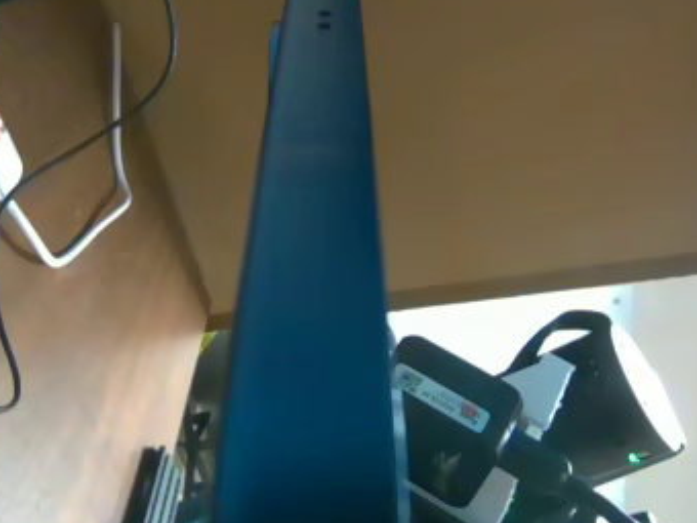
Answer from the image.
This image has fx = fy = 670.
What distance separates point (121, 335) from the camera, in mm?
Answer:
It's about 699 mm away.
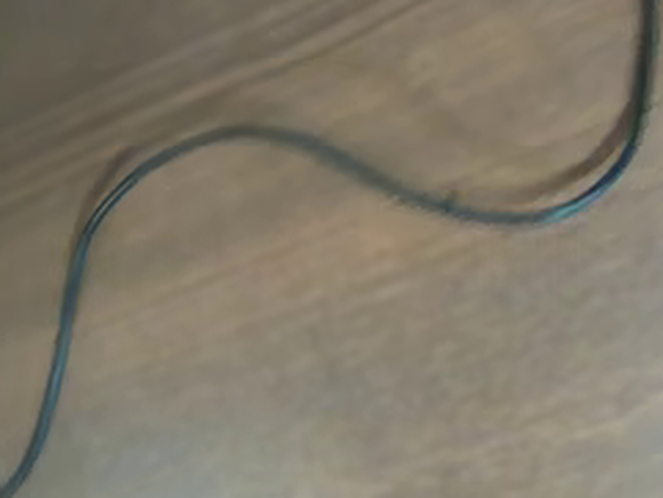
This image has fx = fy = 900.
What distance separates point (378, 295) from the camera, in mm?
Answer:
It's about 374 mm away.
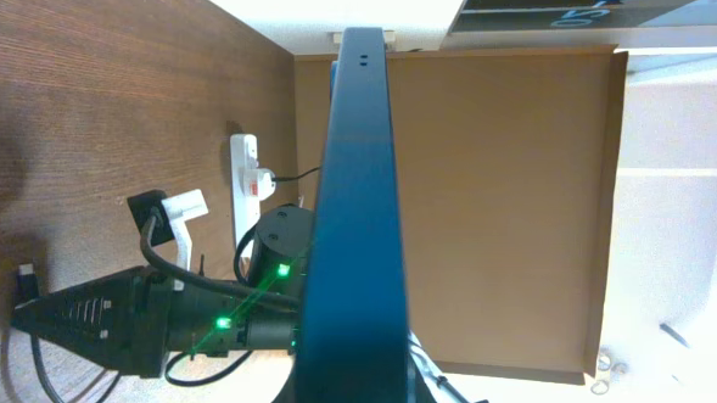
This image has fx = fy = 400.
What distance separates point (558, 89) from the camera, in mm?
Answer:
It's about 937 mm away.
